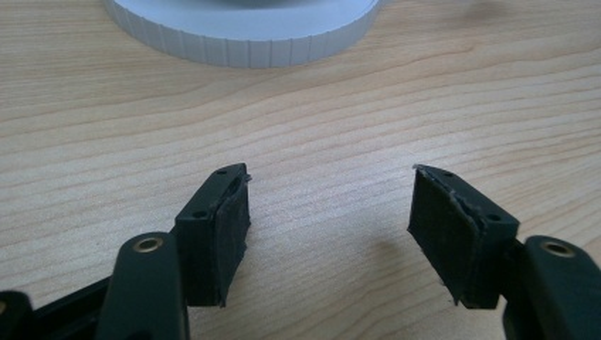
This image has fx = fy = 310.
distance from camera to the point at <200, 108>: 5.3 in
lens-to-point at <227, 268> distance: 2.9 in
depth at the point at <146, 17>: 5.5 in
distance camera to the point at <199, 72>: 5.7 in
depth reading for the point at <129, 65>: 5.6 in
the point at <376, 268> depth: 4.1 in
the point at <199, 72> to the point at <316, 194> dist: 3.2 in
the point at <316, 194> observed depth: 4.6 in
